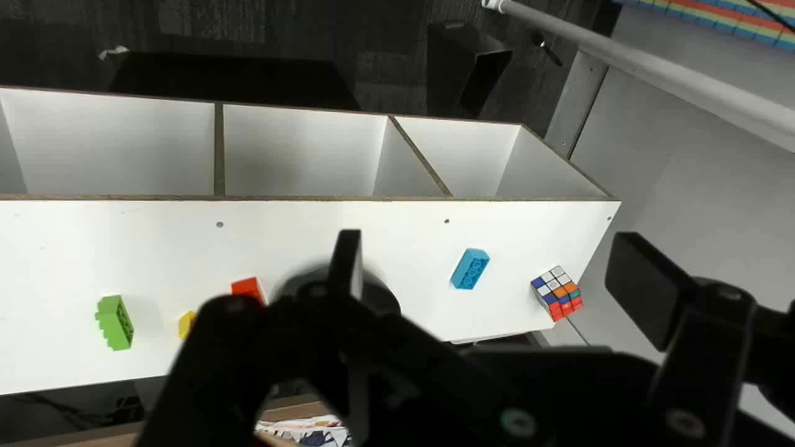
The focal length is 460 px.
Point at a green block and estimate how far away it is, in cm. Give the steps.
Position in the image: (112, 315)
Edge pixels: (103, 297), (125, 349)
Span in the image = √((125 - 103)² + (349 - 297)²) = 56 px
Real span ≈ 6.8 cm
Depth = focal length · real span / span in the image = 460 · 6.8 / 56 = 55.9 cm
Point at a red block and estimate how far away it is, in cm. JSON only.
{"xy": [244, 284], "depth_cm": 59.0}
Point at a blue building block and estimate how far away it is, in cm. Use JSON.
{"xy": [473, 261], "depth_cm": 69.0}
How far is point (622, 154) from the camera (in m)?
1.40
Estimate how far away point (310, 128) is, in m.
0.85
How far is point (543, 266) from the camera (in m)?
0.76
